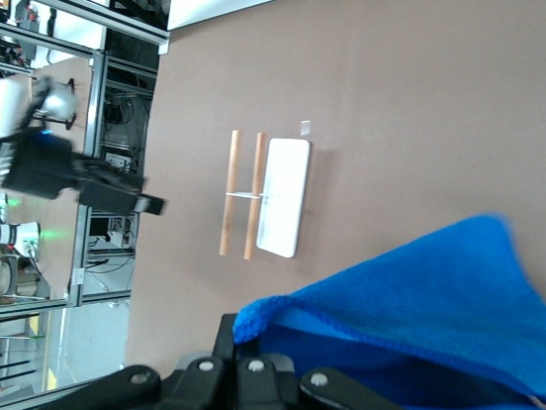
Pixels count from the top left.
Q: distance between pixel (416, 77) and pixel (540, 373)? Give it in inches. 18.7 in
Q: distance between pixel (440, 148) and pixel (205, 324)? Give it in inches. 28.6 in
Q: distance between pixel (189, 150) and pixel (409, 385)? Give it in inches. 38.8 in
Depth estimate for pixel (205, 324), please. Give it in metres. 1.008 m
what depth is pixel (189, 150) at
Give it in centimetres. 109.9 cm
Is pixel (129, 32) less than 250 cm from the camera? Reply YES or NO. YES
